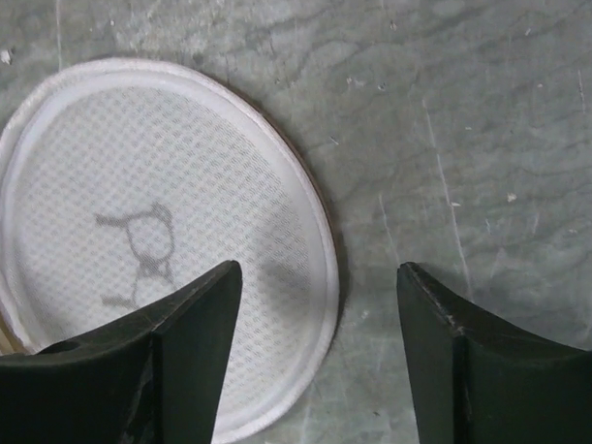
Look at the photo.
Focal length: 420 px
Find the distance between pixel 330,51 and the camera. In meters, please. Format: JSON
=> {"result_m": 0.142}
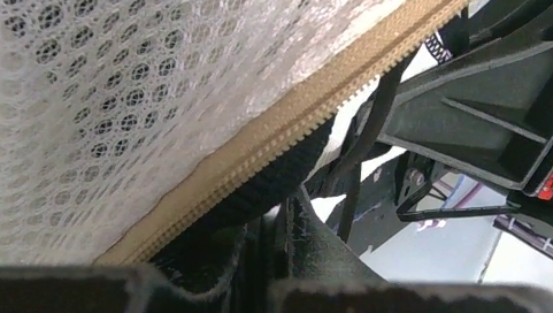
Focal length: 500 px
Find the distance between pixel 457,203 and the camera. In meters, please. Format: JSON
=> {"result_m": 0.549}
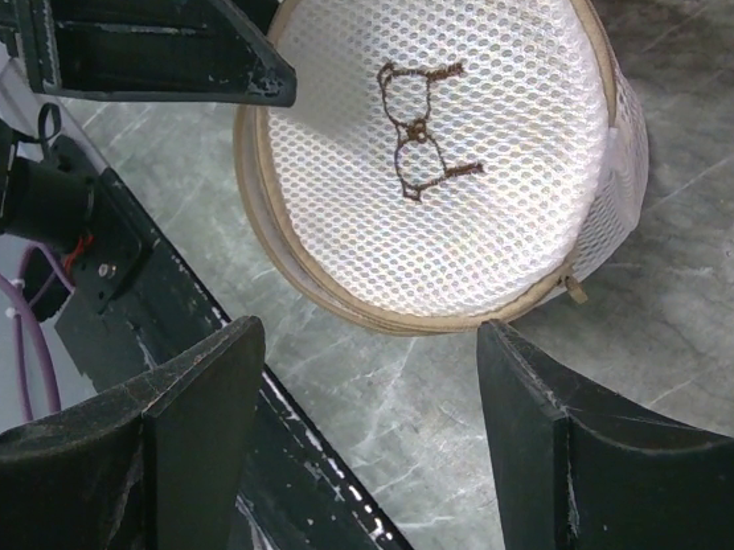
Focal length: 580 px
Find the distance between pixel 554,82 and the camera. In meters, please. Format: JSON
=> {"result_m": 0.188}
